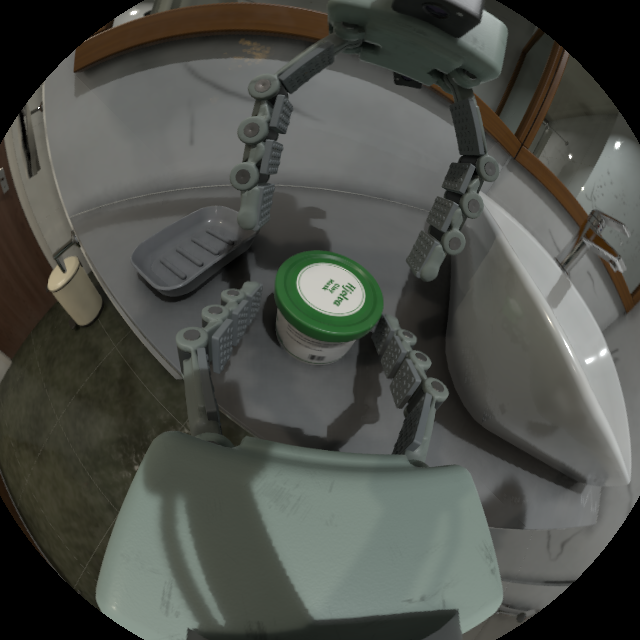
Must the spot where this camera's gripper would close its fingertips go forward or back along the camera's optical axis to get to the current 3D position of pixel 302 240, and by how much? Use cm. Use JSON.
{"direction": "forward", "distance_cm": 9.1}

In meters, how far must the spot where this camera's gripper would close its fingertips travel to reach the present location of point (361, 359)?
0.050

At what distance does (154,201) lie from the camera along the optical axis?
23.7 centimetres

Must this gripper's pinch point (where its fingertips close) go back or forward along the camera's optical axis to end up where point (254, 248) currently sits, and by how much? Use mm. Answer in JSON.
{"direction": "forward", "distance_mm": 65}

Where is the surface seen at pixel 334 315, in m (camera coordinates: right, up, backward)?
(0.008, 0.002, -0.122)

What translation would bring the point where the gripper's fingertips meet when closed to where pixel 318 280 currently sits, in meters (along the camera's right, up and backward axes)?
(-0.001, 0.024, 0.015)

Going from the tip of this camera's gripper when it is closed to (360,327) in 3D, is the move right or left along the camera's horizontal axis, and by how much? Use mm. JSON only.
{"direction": "right", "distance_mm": 22}

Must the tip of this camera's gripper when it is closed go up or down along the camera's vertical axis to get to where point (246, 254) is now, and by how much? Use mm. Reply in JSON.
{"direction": "up", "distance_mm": 66}

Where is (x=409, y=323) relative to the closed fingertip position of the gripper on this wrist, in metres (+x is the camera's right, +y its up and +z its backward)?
(0.089, -0.004, -0.056)

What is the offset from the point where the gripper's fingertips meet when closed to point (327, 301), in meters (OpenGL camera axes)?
(0.004, 0.010, 0.023)

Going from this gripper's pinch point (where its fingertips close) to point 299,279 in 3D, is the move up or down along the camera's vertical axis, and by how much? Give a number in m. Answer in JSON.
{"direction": "up", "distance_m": 0.024}

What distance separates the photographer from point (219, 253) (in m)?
0.191

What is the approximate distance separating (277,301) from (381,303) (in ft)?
0.210

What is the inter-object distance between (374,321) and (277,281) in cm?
6.1

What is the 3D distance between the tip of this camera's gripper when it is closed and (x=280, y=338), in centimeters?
3.1

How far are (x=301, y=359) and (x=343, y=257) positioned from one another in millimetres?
78

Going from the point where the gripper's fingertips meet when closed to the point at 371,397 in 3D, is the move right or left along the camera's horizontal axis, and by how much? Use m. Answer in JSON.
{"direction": "right", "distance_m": 0.038}

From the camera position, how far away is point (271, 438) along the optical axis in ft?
0.398

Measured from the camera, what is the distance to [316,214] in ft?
0.938

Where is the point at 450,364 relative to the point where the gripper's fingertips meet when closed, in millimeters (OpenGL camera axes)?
(120, -41, -25)
